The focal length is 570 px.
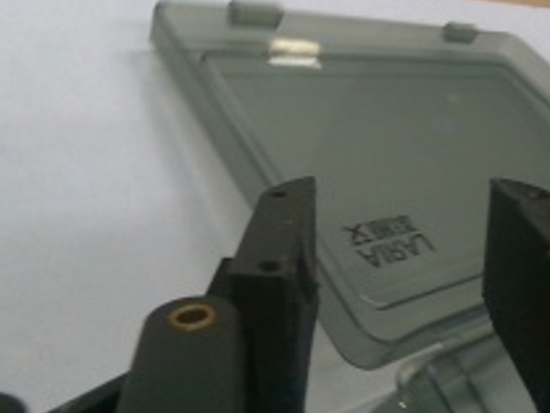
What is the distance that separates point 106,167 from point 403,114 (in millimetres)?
125

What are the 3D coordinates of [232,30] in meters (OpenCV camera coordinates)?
(-0.015, -0.068, 0.226)

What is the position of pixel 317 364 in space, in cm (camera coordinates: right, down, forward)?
(1.1, 4.1, 14.9)

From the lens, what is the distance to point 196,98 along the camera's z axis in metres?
0.190

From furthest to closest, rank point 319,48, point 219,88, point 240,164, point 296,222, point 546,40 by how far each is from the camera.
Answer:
1. point 546,40
2. point 319,48
3. point 219,88
4. point 240,164
5. point 296,222

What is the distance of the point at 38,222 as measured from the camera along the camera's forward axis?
149mm

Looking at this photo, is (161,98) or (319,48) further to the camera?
(319,48)

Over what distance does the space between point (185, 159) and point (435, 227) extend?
8.8cm

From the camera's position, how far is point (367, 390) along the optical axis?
0.489ft

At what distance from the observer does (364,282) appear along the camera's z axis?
170 millimetres

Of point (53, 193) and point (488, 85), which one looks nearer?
point (53, 193)

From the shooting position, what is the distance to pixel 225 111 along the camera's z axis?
0.187 m

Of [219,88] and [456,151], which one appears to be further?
[456,151]

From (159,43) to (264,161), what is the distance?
0.058 meters

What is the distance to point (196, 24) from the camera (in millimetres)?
217

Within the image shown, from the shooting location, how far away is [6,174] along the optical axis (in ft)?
0.506

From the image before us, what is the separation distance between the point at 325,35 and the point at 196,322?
199mm

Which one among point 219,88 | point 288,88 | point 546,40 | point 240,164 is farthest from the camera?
point 546,40

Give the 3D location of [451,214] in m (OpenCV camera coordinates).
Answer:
(0.065, 0.003, 0.206)

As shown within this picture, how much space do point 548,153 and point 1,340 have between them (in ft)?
0.771

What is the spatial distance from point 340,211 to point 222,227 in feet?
0.139

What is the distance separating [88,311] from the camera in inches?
5.45

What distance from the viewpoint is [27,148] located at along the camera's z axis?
6.37 inches
